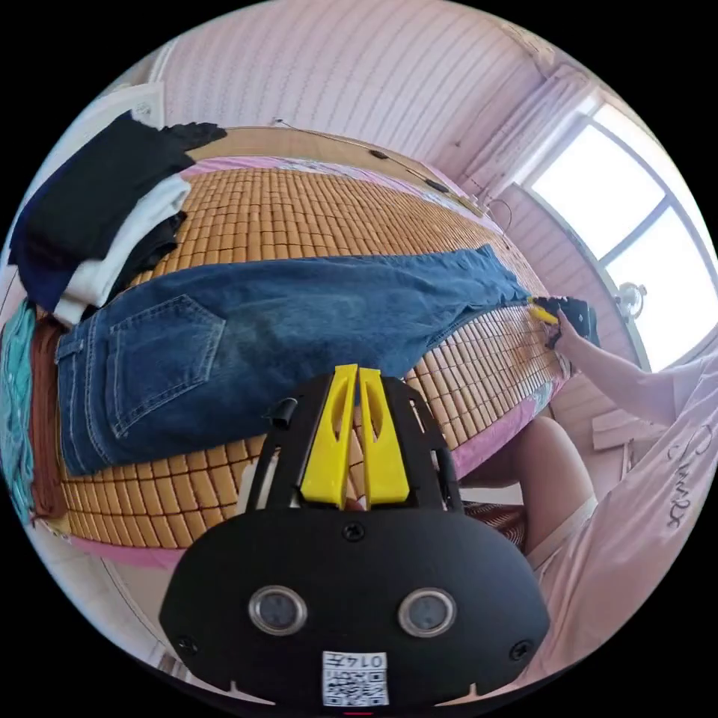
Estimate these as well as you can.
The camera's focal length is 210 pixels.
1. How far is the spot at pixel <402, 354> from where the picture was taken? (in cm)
29.5 centimeters
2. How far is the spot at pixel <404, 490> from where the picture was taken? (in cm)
6.1 centimeters
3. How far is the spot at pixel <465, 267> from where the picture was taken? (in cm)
50.2 centimeters
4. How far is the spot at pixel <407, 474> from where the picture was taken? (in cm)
6.6 centimeters
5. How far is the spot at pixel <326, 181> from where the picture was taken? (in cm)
50.7 centimeters
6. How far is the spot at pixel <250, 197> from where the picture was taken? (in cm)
36.5 centimeters
